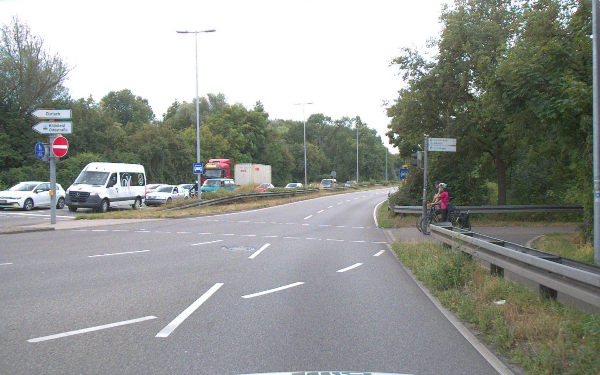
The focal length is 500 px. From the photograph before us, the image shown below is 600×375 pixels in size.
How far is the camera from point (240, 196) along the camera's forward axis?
118ft

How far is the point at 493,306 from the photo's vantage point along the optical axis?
5615 millimetres

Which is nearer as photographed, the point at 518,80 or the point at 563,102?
the point at 563,102

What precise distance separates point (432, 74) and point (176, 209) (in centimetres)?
1414

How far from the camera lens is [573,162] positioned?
515 inches

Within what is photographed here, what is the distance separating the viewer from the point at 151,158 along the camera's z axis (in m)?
56.6

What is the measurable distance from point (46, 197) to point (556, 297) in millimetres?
26745

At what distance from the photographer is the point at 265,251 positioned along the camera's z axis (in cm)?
1238

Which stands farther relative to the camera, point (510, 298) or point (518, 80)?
point (518, 80)

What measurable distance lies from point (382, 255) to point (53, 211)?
20.7m

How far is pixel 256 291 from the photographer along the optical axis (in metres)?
7.59

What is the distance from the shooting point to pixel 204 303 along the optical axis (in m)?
6.67

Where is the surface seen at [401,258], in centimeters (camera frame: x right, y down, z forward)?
(227, 166, 1182)

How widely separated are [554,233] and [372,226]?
302 inches

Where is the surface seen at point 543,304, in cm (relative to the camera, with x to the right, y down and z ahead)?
(276, 132, 582)

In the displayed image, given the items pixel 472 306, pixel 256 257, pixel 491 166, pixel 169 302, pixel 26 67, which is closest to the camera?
pixel 472 306

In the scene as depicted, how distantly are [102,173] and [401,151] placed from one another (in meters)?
21.8

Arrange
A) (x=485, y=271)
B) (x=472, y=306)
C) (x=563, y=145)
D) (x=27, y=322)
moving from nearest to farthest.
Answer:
(x=27, y=322), (x=472, y=306), (x=485, y=271), (x=563, y=145)

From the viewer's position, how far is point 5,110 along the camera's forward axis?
166ft

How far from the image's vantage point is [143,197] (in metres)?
31.0

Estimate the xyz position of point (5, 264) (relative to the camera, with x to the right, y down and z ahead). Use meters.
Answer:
(-5.55, 1.42, 9.34)

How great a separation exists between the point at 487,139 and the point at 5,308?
22021 millimetres

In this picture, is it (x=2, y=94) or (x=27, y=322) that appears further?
(x=2, y=94)
